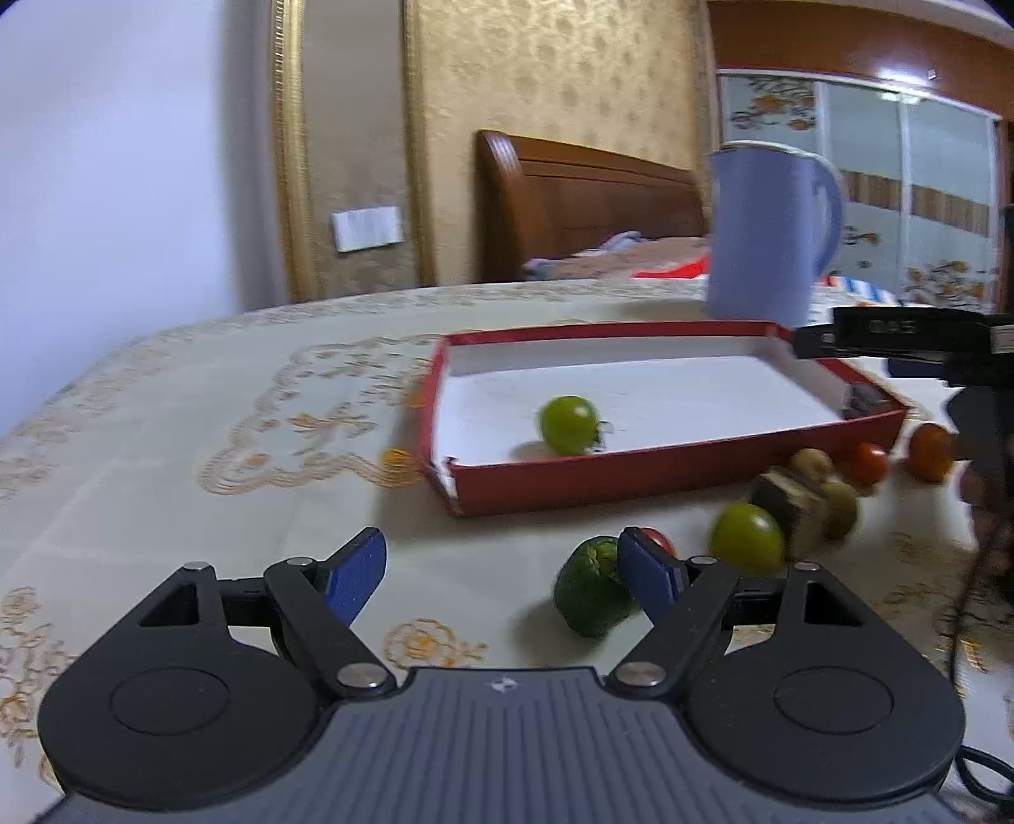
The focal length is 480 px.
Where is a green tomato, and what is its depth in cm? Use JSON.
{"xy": [568, 421], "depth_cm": 26.2}
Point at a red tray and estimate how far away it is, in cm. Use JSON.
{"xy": [702, 402], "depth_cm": 33.1}
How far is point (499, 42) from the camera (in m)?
1.142
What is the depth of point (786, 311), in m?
0.487
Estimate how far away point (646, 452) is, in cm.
21.7
